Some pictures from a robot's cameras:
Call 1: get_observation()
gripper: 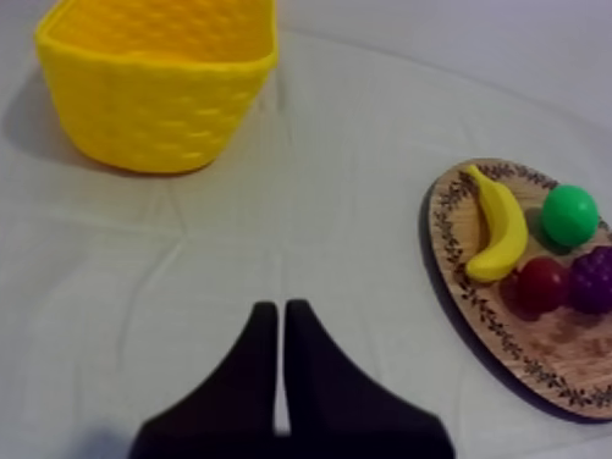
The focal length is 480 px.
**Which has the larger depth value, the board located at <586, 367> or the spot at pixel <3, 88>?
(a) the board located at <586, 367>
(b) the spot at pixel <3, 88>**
b

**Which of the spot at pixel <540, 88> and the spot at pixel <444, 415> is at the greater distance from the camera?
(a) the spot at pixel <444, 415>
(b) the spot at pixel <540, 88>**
b

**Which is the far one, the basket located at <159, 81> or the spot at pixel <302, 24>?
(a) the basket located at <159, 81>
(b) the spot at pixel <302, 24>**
b

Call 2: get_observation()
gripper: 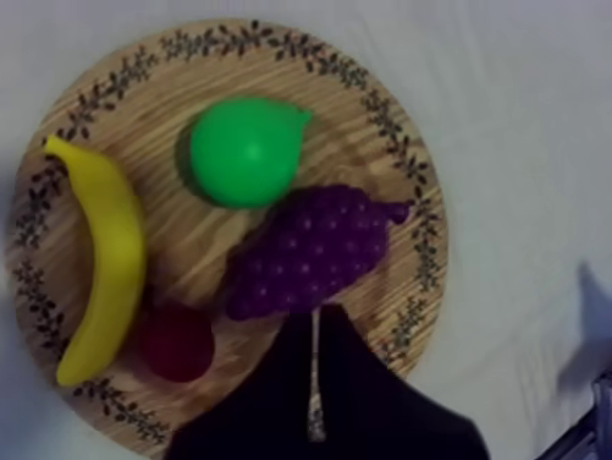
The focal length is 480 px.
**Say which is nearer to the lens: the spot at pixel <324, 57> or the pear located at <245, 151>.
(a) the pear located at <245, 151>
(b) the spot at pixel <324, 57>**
a

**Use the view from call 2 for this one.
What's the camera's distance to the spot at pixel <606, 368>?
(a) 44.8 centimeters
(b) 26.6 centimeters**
a

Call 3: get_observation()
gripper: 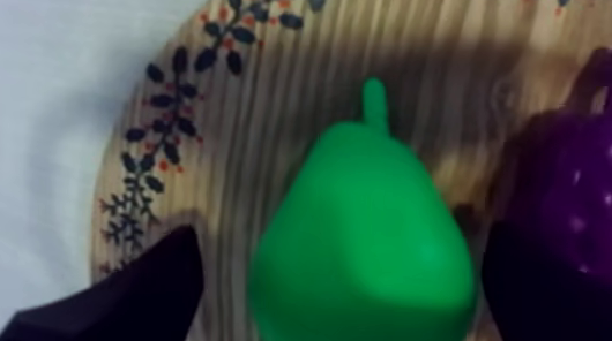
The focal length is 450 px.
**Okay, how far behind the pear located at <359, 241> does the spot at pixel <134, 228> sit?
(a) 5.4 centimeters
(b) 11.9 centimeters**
a

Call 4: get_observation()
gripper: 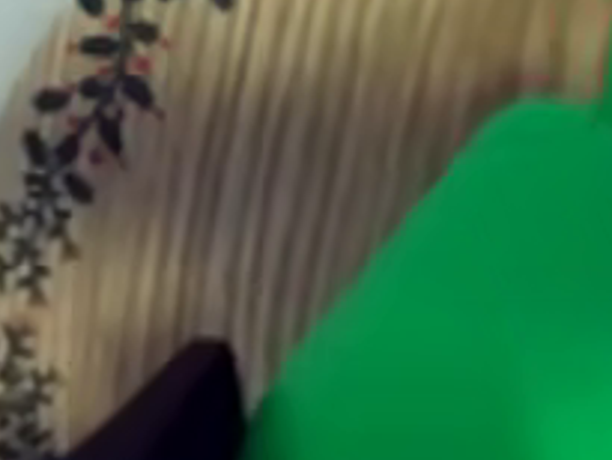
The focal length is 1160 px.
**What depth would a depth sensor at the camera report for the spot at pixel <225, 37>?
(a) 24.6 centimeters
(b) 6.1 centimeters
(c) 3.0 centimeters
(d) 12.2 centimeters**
a

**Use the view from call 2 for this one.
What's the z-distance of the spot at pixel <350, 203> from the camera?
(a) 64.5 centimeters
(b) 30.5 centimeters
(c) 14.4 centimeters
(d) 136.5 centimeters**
b

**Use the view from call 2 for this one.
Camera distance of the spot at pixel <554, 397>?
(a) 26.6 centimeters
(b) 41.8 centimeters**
b

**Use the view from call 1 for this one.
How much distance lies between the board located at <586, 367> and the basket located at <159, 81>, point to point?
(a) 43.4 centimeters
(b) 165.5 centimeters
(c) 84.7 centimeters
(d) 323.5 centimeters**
a

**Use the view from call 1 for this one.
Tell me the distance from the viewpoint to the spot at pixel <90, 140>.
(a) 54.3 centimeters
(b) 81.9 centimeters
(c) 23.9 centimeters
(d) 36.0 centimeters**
d

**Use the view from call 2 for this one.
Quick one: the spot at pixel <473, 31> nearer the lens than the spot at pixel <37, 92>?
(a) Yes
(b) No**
b

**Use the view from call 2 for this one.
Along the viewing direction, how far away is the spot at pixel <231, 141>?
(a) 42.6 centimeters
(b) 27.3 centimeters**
b

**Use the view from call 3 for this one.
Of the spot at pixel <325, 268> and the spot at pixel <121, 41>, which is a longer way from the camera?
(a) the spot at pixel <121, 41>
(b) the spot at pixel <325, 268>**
a

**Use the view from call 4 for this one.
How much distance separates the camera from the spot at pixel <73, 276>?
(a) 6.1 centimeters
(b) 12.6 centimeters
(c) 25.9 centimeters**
c

